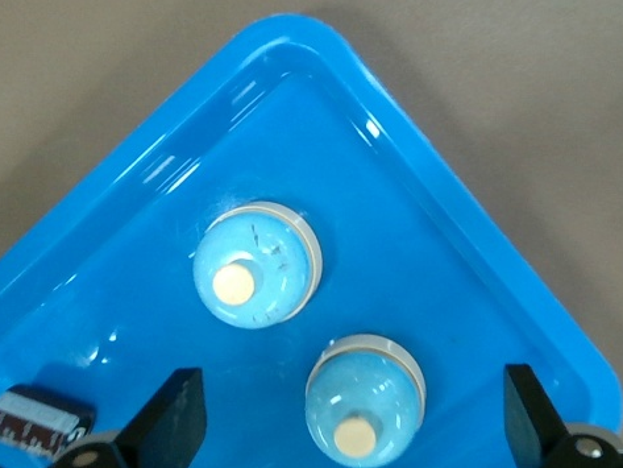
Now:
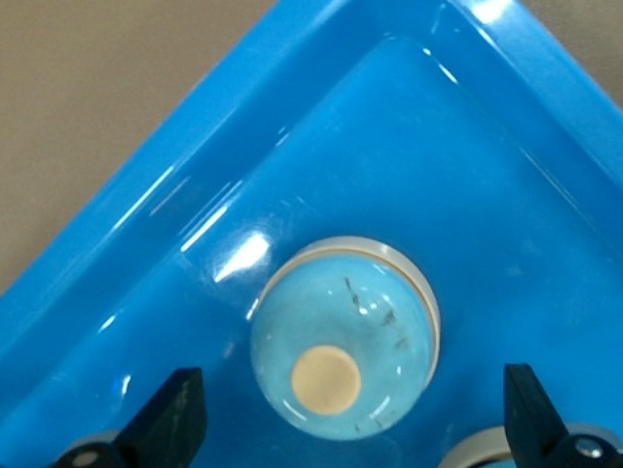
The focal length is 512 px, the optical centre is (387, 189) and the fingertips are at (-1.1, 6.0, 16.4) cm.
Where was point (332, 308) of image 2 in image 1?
[240, 243]
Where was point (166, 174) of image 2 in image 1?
[148, 151]
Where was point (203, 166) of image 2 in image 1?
[173, 147]
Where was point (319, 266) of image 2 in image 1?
[237, 218]
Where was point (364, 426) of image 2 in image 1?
[258, 318]
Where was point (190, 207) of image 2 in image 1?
[165, 172]
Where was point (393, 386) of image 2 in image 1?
[278, 293]
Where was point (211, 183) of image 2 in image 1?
[177, 158]
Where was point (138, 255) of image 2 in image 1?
[128, 201]
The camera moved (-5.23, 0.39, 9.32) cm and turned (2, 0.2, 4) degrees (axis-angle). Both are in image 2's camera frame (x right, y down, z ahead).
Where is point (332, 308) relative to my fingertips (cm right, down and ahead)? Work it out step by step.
Same point in image 1: (240, 243)
Lens distortion: small
Corrected for the turn = (240, 243) rotated by (-2, -0.2, -4) degrees = (242, 271)
Disparity in x = 242 - 332 = -90 px
Pixels from centre = 242 - 387 = -145 px
Depth = (focal length * move right - pixels from centre * move ahead) / disparity = (512 * (-5.23) - (-145) * 9.32) / (-90) = (-2677.76 - (-1351.4)) / (-90) = -1326.36 / (-90) = 14.7 cm
Right of the camera = (x - centre x) * depth / focal length = (332 - 387) * 14.7 / 512 = -1.6 cm
Down from the camera = (y - centre y) * depth / focal length = (308 - 189) * 14.7 / 512 = 3.4 cm
Offset = (right, down, depth) - fingertips = (-1.6, 3.4, 14.7) - (-1.1, 6.0, 16.4) = (-0.5, -2.6, -1.7) cm
Would the fingertips close on that exact spot? no
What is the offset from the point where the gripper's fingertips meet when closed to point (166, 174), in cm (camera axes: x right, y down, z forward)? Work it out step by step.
Same point in image 1: (148, 151)
Lens distortion: small, but the point shifts too little to triangulate reliably
Depth ~ 15.4 cm
Right of the camera = (x - centre x) * depth / focal length = (166 - 387) * 15.4 / 512 = -6.6 cm
Down from the camera = (y - centre y) * depth / focal length = (174 - 189) * 15.4 / 512 = -0.5 cm
Offset = (right, down, depth) - fingertips = (-6.6, -0.5, 15.4) - (-1.1, 6.0, 16.4) = (-5.5, -6.5, -1.0) cm
Would the fingertips close on that exact spot? no
